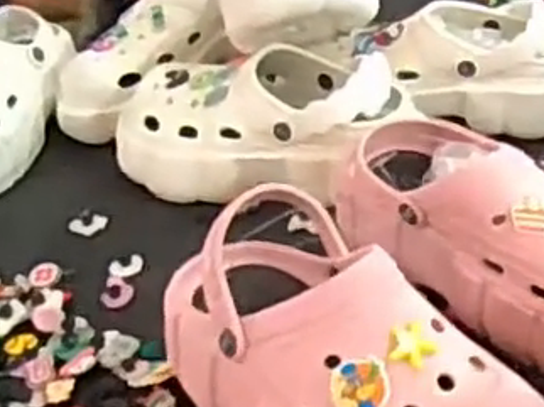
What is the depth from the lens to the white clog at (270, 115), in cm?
84.9
